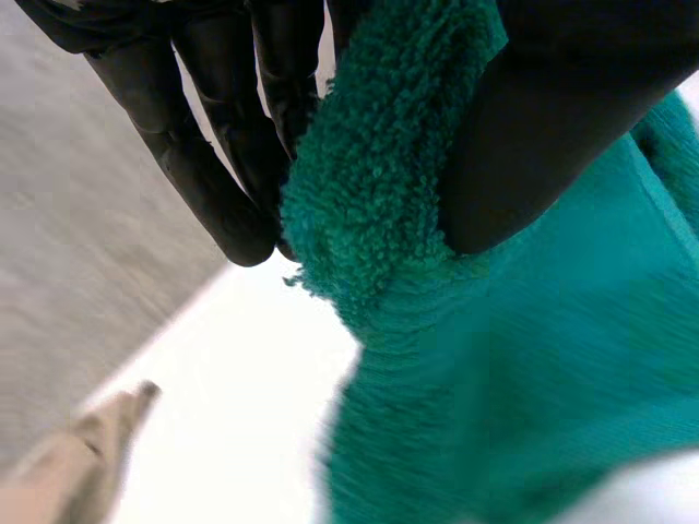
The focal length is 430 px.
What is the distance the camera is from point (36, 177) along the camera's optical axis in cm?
52.9

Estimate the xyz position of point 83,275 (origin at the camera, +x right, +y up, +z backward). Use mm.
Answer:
(-354, -13, -564)

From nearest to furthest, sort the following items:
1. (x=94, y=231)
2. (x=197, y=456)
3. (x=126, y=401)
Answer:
(x=197, y=456) → (x=126, y=401) → (x=94, y=231)

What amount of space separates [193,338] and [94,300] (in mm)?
173

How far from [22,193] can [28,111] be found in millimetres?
101

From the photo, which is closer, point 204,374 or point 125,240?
point 204,374

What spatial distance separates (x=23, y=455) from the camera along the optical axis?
529mm

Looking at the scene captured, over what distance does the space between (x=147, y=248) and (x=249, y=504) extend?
1.503 ft

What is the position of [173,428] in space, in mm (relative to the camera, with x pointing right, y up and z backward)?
(-154, -141, -369)

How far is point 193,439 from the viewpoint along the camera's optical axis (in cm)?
33.9

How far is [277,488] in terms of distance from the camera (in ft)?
0.828

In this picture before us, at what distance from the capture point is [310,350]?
0.347 metres

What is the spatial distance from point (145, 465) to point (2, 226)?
36.6 cm

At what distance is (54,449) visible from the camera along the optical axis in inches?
13.99

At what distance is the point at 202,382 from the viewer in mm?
407

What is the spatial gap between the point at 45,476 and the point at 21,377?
27.0 cm

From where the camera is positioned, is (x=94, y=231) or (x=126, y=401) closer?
(x=126, y=401)

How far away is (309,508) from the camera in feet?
0.753

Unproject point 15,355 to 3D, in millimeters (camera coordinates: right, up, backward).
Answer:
(-411, -110, -522)

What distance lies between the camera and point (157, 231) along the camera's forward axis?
62.0 cm

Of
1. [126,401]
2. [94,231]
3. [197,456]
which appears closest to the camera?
[197,456]

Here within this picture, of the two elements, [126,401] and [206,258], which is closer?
[126,401]

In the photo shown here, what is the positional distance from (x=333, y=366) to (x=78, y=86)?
51.9 centimetres
